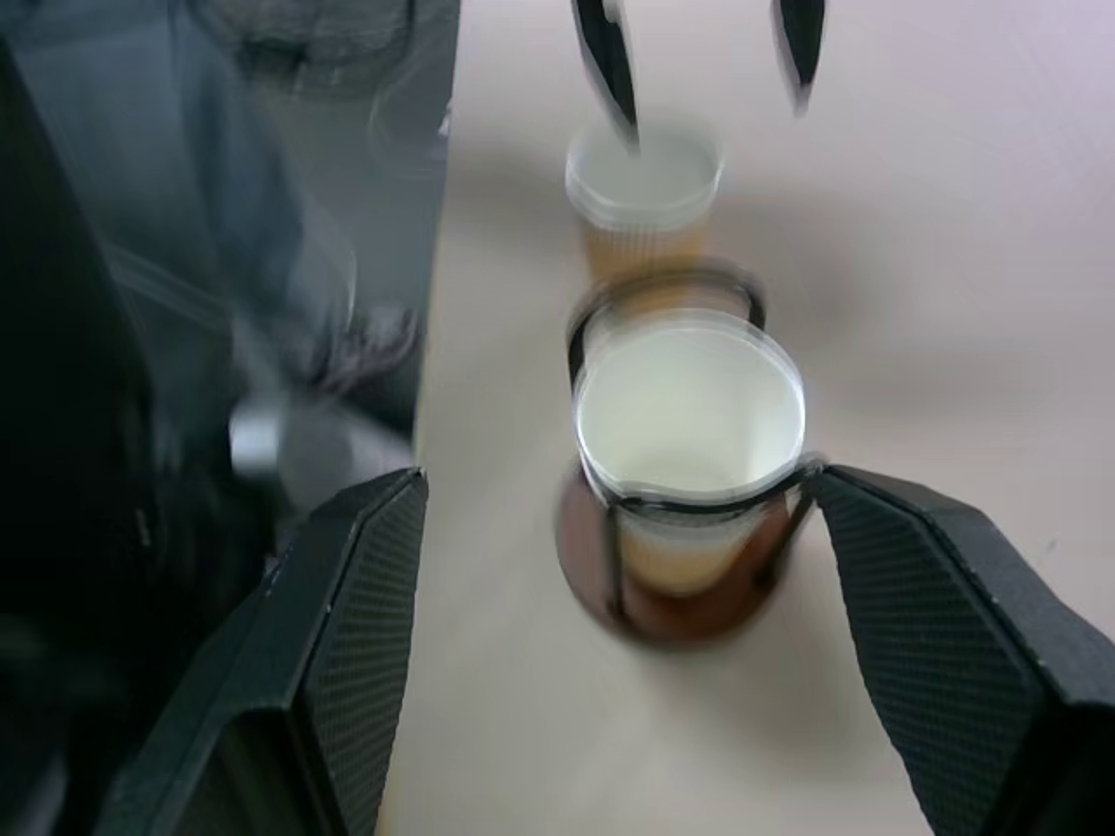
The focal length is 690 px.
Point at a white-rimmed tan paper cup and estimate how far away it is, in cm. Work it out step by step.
Location: (645, 225)
Endpoints: (576, 209), (719, 173)
Span in pixels = sqrt((719 - 576)^2 + (209 - 173)^2) = 147 px
True span: about 7.0 cm
Distance from the camera = focal length * true span / span in pixels = 690 * 7.0 / 147 = 32.9 cm
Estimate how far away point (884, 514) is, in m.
0.08
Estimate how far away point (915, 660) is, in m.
0.07
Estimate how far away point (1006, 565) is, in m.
0.07
